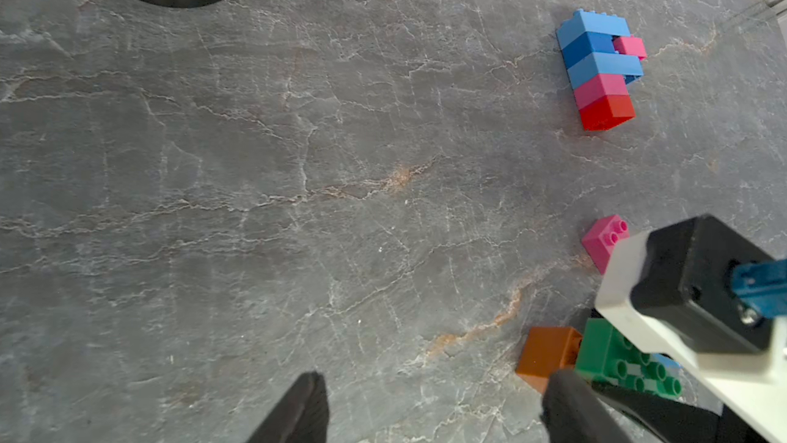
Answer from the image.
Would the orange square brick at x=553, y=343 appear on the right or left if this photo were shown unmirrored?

right

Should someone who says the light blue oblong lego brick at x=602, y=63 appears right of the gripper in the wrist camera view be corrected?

no

